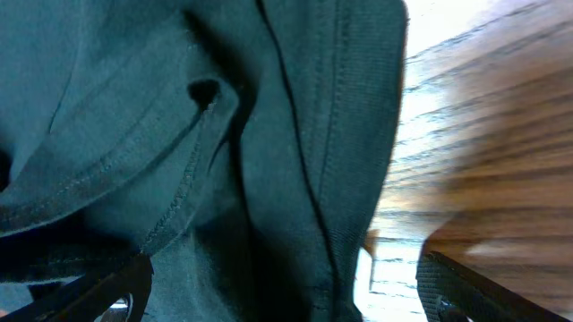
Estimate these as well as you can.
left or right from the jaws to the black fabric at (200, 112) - left
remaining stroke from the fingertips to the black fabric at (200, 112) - 1.3 inches
